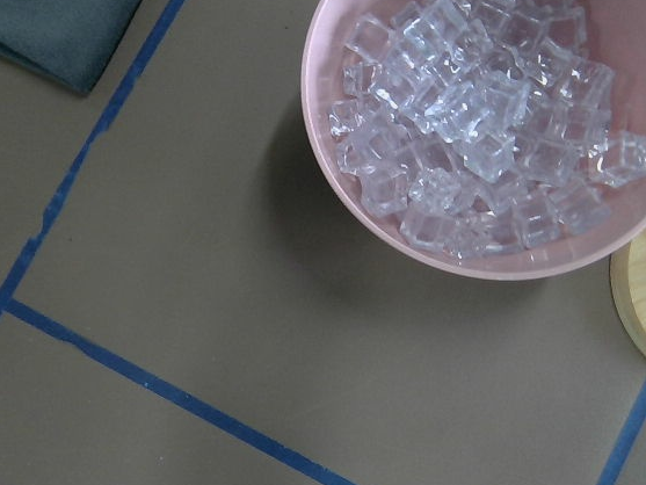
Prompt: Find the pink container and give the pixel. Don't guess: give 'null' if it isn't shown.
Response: <486, 114>

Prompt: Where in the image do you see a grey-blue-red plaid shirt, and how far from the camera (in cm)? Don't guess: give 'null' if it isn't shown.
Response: null

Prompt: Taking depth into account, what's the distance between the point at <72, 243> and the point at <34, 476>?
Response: ~15 cm

